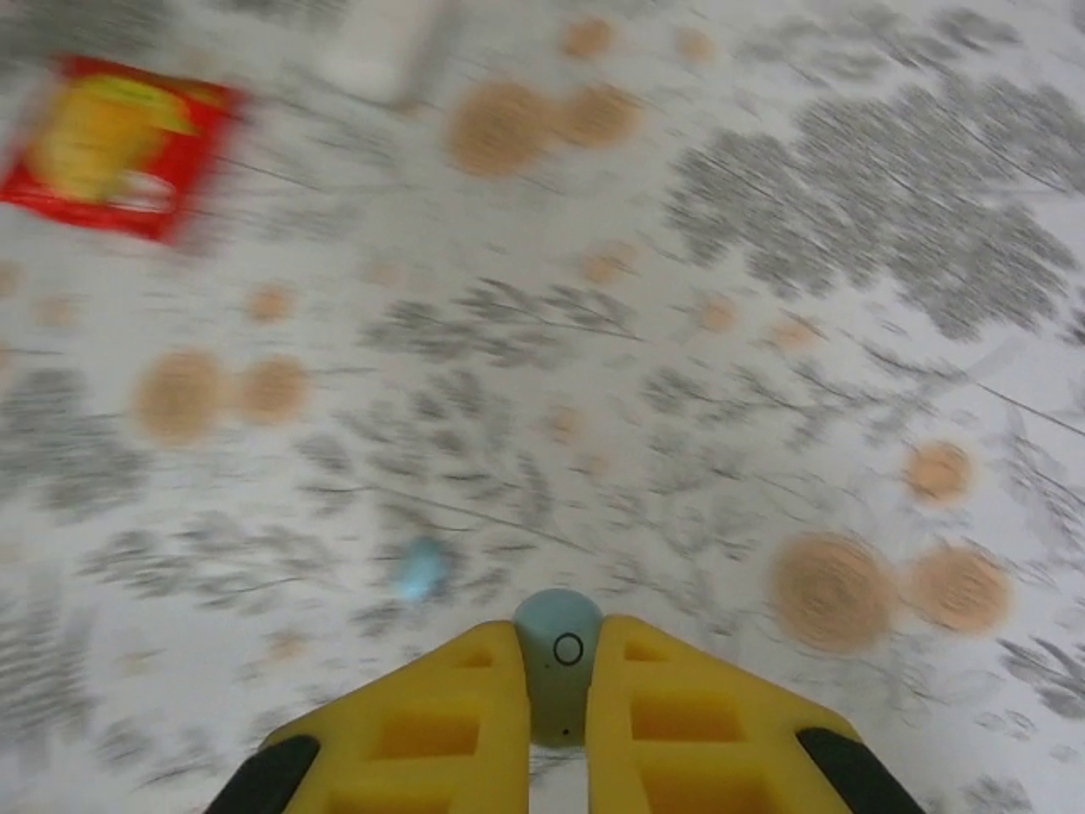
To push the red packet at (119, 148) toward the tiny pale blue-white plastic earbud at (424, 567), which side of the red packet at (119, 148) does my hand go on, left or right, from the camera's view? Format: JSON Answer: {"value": "left"}
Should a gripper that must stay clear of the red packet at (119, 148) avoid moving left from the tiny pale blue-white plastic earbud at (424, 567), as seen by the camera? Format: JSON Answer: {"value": "yes"}
